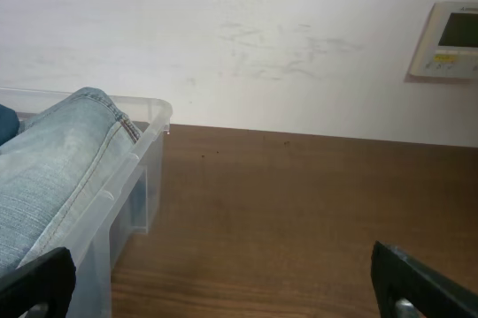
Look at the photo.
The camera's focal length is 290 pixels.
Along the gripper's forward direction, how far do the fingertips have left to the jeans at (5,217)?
Approx. 3.0 inches

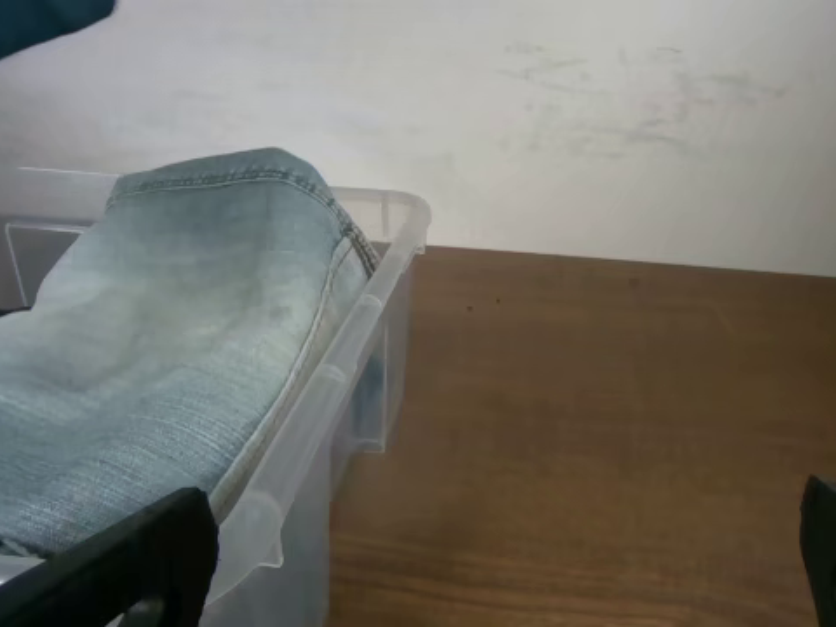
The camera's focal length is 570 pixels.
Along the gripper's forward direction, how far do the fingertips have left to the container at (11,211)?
Approx. 11.5 inches

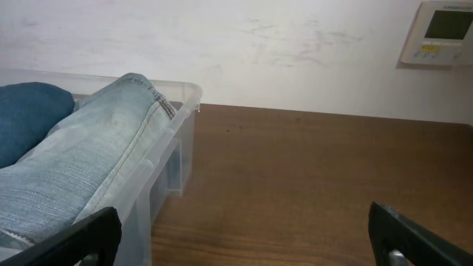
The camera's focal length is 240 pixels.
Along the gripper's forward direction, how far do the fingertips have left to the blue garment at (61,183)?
Approx. 3.0 inches

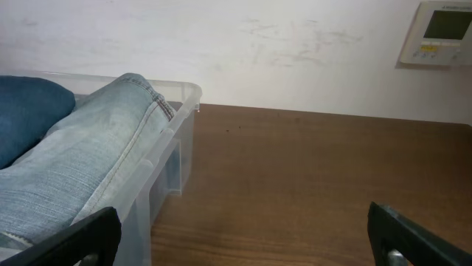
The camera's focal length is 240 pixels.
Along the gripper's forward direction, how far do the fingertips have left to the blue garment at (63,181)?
Approx. 3.0 inches

